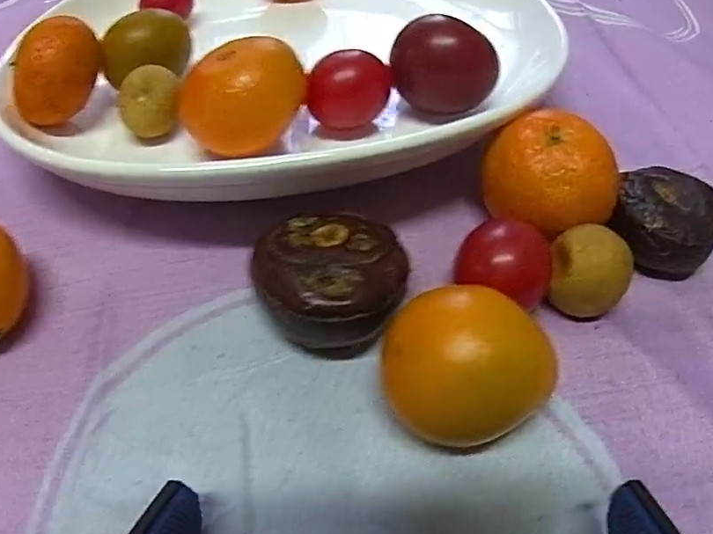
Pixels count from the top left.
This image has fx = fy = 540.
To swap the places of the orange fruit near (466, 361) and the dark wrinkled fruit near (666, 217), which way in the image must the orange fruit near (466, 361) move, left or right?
right
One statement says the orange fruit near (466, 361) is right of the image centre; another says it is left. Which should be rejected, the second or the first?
the second
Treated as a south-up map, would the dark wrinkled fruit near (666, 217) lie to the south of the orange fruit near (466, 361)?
yes
